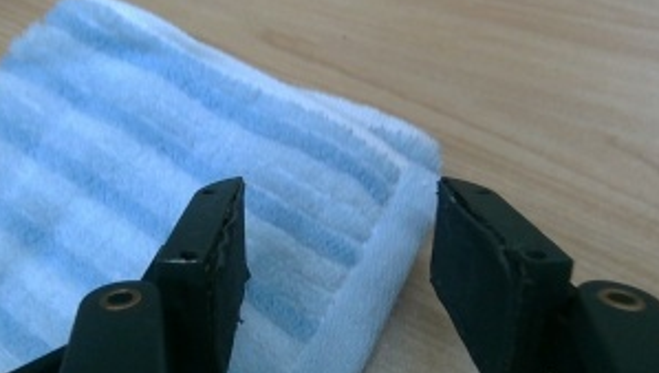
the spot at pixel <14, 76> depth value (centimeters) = 13.1
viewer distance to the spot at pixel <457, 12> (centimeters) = 17.4
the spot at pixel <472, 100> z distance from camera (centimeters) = 15.3
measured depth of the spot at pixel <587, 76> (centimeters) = 15.8
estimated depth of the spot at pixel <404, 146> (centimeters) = 12.4
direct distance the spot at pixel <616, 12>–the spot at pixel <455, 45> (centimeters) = 6.0
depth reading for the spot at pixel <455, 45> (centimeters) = 16.6
